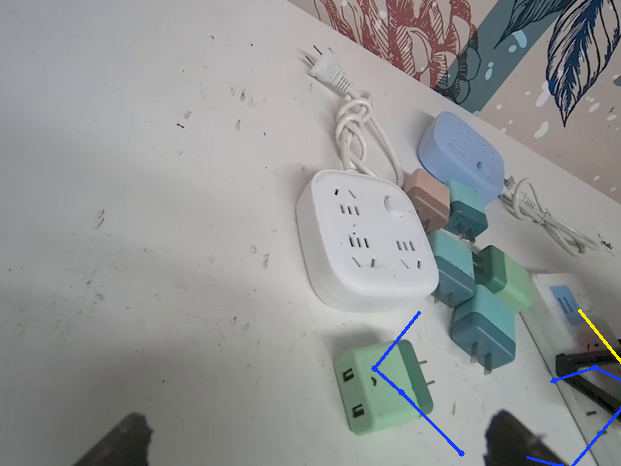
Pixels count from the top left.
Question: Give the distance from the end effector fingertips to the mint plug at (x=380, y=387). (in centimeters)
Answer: 11.9

